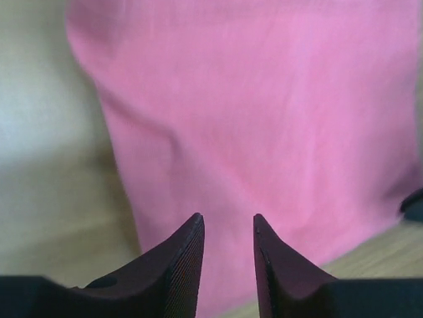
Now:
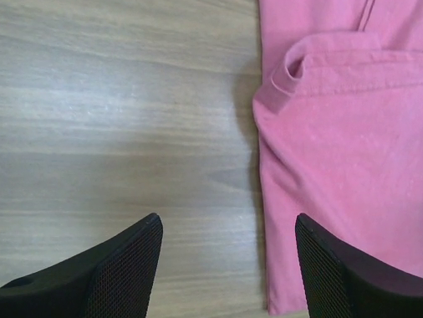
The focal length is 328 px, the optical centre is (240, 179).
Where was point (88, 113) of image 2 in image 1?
out of view
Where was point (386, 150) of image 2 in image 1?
[282, 95]
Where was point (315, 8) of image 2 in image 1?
out of view
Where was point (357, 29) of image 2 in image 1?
out of view
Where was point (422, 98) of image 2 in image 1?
[316, 25]
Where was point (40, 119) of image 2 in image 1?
out of view
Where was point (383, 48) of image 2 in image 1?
out of view
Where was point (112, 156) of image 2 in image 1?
out of view
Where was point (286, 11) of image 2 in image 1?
out of view
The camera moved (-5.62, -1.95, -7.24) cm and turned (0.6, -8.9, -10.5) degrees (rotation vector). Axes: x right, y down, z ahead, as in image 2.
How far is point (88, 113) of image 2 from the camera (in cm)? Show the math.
Same point in image 1: out of view, so can't triangulate
Depth by eye ≈ 22.3 cm
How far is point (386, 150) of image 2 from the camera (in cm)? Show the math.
Same point in image 1: (282, 95)
Lens distortion: small
Without the rotation = (282, 95) rotated by (-0.6, 8.9, 10.5) degrees = (350, 110)
Parallax in y = 110 − 150 = -40 px
Pixels from centre = 110 − 179 = -69 px
Depth = (focal length × move down − pixels from centre × move ahead) ÷ parallax = (328 × (-1.95) − (-69) × (-7.24)) ÷ (-40) = (-639.6 − 499.56) ÷ (-40) = -1139.16 ÷ (-40) = 28.5 cm
